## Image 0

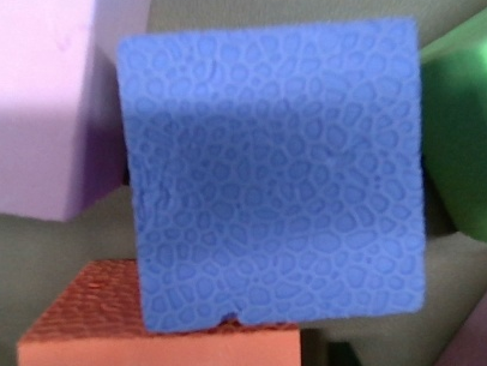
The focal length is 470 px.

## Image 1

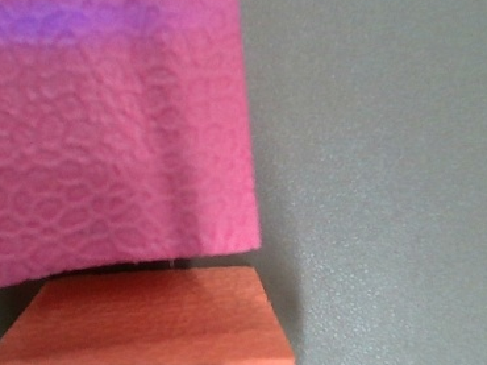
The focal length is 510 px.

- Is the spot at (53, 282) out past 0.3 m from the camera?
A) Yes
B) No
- B
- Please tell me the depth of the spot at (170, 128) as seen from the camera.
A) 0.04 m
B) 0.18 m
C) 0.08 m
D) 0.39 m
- C
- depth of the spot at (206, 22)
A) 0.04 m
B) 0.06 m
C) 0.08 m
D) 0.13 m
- C
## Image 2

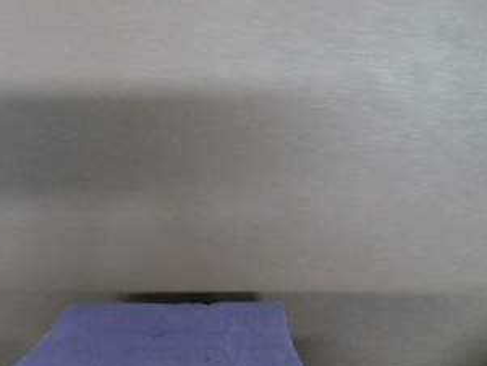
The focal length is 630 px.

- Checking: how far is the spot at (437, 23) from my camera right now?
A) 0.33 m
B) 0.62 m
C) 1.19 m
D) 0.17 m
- D
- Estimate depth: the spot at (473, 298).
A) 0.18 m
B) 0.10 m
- A
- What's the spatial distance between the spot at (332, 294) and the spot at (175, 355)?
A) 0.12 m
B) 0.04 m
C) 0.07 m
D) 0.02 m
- C
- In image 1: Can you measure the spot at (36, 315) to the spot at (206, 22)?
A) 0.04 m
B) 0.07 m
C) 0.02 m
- B
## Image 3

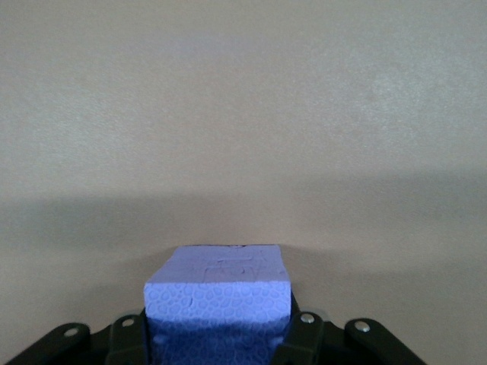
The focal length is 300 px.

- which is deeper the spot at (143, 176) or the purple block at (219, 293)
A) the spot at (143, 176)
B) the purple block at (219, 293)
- A
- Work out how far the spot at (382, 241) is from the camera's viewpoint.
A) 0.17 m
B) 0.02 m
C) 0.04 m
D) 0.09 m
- A
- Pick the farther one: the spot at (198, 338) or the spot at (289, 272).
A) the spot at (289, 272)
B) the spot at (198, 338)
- A
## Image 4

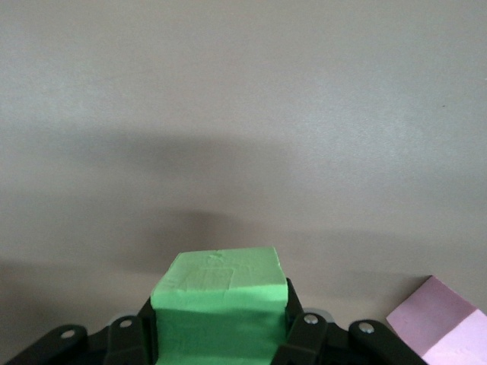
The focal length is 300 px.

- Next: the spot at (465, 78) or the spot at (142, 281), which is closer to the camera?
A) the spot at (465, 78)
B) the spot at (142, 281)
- A
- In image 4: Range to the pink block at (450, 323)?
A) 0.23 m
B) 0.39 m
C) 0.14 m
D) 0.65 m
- A
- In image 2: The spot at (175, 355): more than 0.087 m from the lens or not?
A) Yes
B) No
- A
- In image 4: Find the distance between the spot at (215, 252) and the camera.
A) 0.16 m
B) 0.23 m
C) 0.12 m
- A
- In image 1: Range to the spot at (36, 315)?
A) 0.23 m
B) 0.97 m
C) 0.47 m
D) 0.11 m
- D
